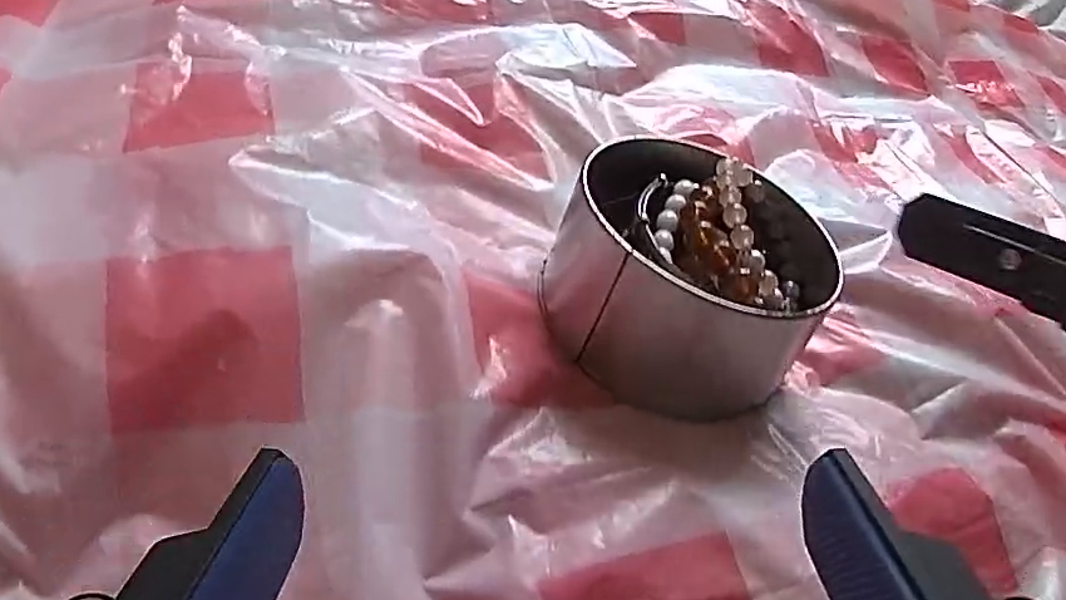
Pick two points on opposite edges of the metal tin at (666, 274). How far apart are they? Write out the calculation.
Actual size: about 8.8 cm
Endpoints: (562, 220), (803, 347)
Size in the image = sqrt((803 - 562)^2 + (347 - 220)^2) = 272 px
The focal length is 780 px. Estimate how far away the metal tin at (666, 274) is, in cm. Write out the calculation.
Depth = focal length * actual size / size in the image = 780 * 8.8 / 272 = 25.2 cm
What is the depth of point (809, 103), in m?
0.429
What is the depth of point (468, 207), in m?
0.276
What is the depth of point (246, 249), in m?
0.218
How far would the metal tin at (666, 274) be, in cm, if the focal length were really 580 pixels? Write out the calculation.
Depth = focal length * actual size / size in the image = 580 * 8.8 / 272 = 18.8 cm
